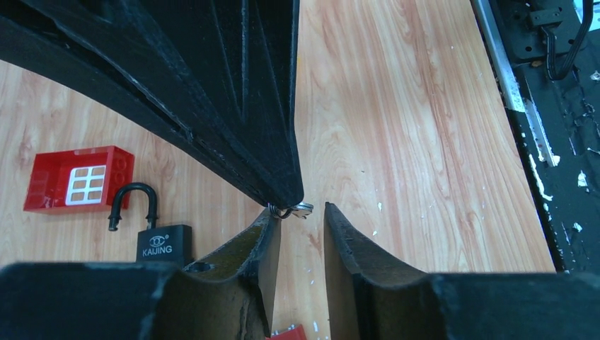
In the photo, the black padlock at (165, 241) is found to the left of the gripper.
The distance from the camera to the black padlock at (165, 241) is 29.1 centimetres.
